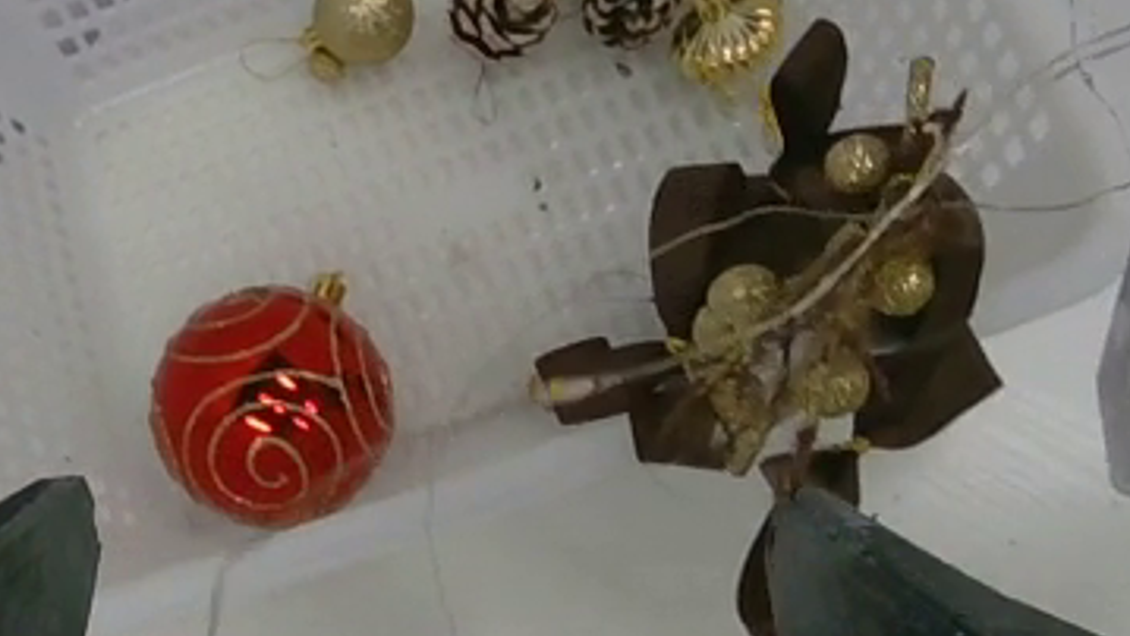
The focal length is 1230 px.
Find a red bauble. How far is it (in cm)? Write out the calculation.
Position in the image: (269, 417)
Edge pixels: (166, 459), (377, 353)
Size in the image = √((377 − 166)² + (459 − 353)²) = 236 px
Actual size ≈ 7.3 cm
Depth = focal length × actual size / size in the image = 1230 × 7.3 / 236 = 38.0 cm
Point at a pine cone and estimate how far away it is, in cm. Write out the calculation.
Position in the image: (502, 7)
Edge pixels: (451, 7), (555, 7)
Size in the image = 555 − 451 = 104 px
Actual size ≈ 3.8 cm
Depth = focal length × actual size / size in the image = 1230 × 3.8 / 104 = 44.9 cm
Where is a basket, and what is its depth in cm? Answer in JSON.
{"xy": [73, 165], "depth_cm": 48.6}
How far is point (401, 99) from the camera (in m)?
0.475
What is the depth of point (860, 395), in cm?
26.6
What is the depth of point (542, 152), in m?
0.460
